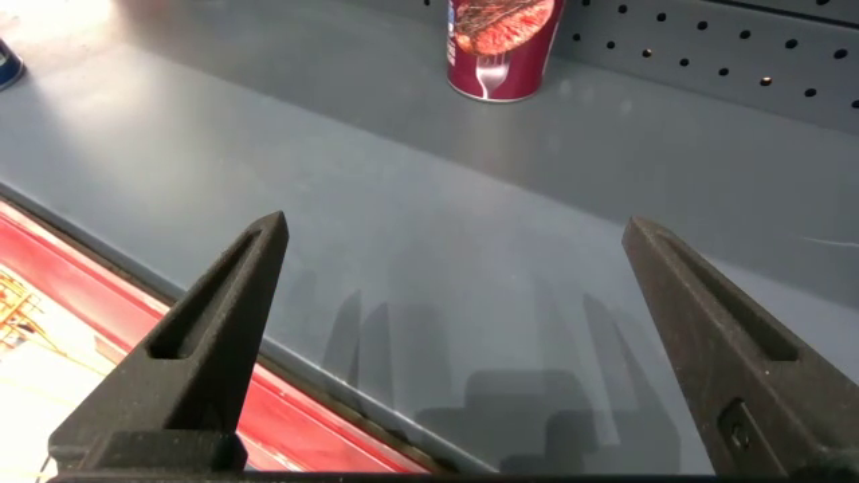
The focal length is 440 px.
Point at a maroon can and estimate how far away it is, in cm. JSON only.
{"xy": [502, 31], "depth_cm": 25.9}
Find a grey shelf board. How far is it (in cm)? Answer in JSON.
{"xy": [201, 114], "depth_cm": 27.8}
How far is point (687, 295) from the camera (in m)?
0.093
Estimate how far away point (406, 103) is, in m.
0.297
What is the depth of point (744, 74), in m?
0.295
